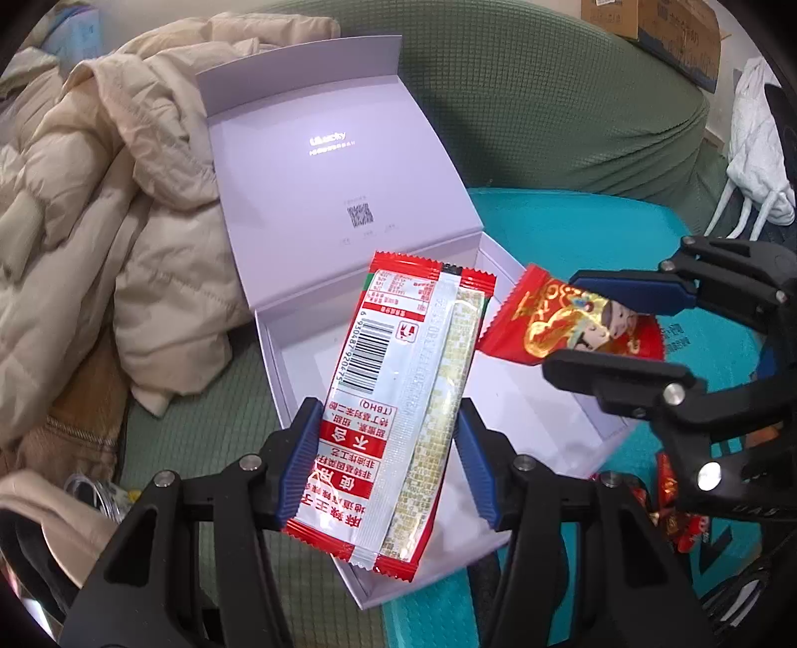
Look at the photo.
Measured across, the long red-and-white snack packet located at column 399, row 394 comes to 4.9 centimeters.
The distance from the camera to the upright lid located at column 324, row 164 is 24.5 centimeters.
The camera is separated from the open lavender box located at column 304, row 364 by 26.0 centimeters.
